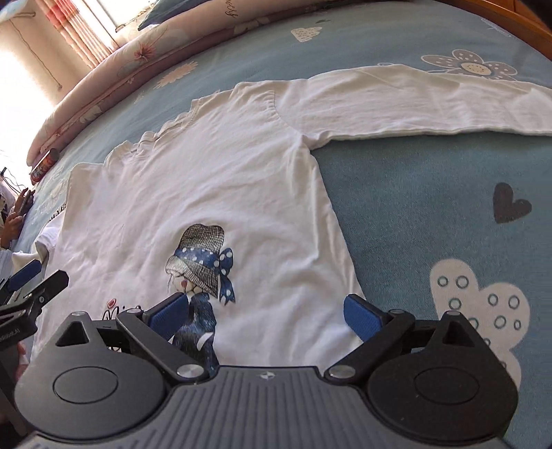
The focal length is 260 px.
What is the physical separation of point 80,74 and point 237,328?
3.067m

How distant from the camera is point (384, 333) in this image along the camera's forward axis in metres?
0.075

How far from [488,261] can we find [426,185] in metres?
0.075

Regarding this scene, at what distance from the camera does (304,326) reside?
0.151 meters

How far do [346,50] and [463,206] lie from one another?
1.098 feet

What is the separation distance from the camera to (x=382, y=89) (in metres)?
0.236

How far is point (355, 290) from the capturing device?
0.150m

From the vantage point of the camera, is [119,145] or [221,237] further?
[119,145]

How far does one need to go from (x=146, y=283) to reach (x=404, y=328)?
8.43 inches

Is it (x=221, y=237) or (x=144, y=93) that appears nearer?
(x=221, y=237)

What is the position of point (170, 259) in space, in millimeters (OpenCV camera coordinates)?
(-88, 20, 221)

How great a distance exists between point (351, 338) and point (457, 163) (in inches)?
6.34

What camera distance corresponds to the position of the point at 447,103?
0.642ft

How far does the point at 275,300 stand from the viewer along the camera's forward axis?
16.7cm

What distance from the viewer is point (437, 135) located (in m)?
0.182

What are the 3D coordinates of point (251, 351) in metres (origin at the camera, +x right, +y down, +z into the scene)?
(-0.011, 0.074, 0.156)

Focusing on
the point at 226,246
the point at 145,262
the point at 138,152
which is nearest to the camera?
the point at 226,246

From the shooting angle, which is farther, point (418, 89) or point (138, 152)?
point (138, 152)

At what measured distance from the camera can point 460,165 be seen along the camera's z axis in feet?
0.524

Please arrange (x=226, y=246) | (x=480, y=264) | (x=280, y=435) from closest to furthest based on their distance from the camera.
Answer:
(x=280, y=435), (x=480, y=264), (x=226, y=246)

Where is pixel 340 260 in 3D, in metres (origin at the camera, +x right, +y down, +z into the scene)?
(0.047, 0.015, 0.162)

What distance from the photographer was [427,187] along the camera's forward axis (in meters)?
0.165

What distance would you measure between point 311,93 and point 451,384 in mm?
315
